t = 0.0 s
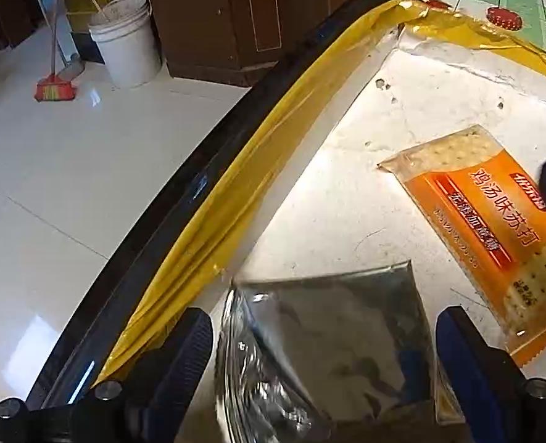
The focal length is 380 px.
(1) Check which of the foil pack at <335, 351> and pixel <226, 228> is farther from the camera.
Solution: Pixel <226, 228>
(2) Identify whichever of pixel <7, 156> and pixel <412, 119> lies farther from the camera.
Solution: Pixel <7, 156>
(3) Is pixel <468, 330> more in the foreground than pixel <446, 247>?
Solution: Yes
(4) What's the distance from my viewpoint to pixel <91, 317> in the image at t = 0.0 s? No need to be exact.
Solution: 7 inches
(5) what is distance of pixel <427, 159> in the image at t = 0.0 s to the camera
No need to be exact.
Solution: 7 inches
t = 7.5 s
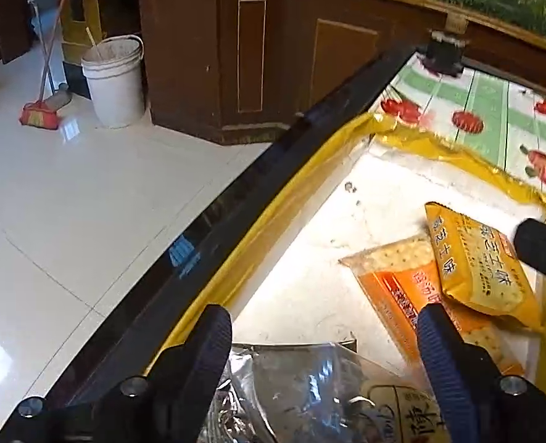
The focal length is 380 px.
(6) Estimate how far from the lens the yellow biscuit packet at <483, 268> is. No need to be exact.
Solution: 8 inches
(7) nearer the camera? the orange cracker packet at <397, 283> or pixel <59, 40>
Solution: The orange cracker packet at <397, 283>
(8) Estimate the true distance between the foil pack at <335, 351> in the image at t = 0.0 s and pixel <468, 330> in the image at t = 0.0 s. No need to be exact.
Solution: 2 inches
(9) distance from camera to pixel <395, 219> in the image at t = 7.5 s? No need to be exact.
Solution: 11 inches
